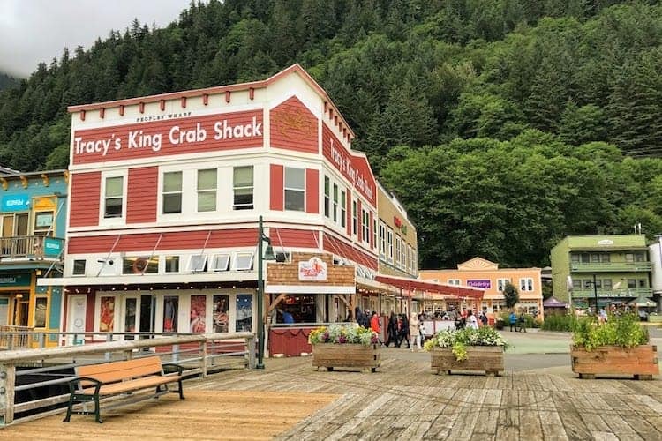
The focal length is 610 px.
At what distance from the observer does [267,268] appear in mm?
19875

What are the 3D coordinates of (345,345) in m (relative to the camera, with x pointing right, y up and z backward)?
(0.34, -2.88, -14.15)

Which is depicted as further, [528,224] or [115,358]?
[528,224]

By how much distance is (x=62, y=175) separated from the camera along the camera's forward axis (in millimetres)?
24578

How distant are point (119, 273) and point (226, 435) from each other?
16801mm

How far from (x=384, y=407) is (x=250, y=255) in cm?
1294

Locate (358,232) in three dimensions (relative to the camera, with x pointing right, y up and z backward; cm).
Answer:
(131, -56, -2884)

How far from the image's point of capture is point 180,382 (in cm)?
962

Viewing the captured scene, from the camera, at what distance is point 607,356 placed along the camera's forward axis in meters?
12.4

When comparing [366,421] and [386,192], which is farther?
[386,192]

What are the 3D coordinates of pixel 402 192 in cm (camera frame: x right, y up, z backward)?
(863, 338, -7462)

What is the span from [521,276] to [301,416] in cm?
5735

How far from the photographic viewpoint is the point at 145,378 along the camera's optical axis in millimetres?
9336

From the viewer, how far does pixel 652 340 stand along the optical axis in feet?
98.3

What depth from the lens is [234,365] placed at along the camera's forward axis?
51.1 ft

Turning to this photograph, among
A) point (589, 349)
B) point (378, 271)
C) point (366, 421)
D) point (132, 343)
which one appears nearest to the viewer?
point (366, 421)

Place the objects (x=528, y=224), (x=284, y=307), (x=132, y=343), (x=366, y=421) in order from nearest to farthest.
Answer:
(x=366, y=421) < (x=132, y=343) < (x=284, y=307) < (x=528, y=224)

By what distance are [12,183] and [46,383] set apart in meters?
20.2

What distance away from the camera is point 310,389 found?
10.9 m

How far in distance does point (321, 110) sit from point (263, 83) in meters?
2.67

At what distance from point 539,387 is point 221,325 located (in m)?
12.6

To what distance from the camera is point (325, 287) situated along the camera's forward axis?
67.4 ft

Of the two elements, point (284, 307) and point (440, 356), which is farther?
point (284, 307)
